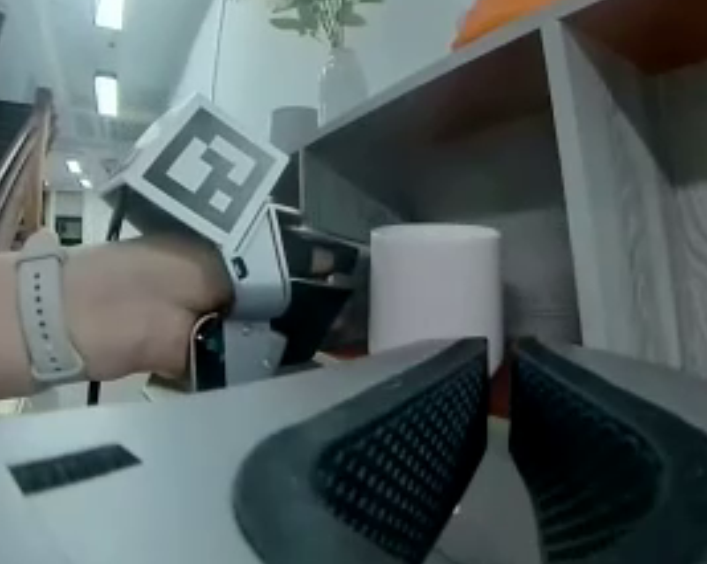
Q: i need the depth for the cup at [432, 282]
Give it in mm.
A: I'd say 215 mm.
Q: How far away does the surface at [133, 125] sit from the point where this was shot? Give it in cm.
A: Maybe 378.4 cm.
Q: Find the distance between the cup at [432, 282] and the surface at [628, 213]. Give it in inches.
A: 4.3 in
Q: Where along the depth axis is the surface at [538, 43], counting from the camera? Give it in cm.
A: Its depth is about 16.9 cm.
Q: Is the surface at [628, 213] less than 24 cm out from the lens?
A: Yes.
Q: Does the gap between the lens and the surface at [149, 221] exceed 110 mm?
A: Yes.
